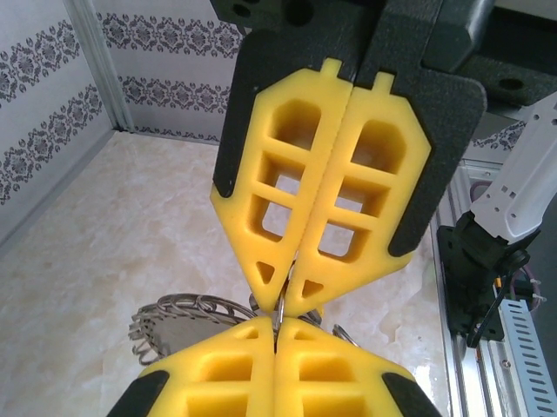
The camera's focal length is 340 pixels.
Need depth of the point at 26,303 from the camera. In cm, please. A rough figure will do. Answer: Depth: 51cm.
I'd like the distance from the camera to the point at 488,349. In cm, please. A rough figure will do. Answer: Looks like 46cm.
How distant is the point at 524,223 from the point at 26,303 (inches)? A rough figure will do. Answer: It comes to 27in.
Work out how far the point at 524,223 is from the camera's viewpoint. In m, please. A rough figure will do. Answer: I'd estimate 0.39m.
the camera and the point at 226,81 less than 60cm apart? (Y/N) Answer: N
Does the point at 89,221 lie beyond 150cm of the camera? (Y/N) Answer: N
